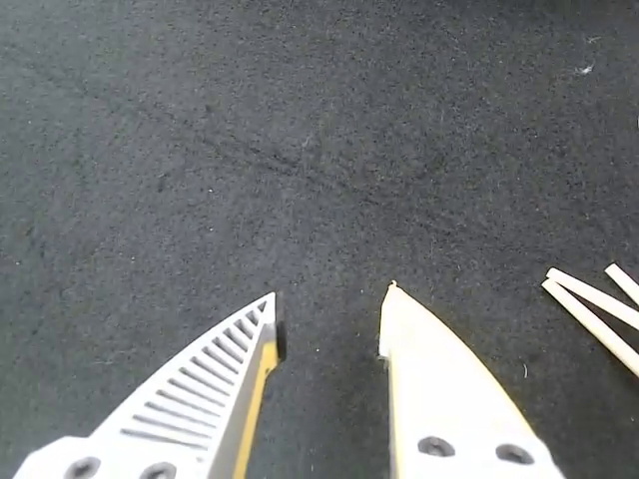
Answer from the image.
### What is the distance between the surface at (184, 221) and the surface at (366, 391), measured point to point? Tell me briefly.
Roughly 10.5 cm in a straight line.

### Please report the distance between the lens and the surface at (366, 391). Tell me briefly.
It's 16.6 cm away.

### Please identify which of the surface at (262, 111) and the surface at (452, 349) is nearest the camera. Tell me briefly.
It looks like the surface at (452, 349) is nearer.

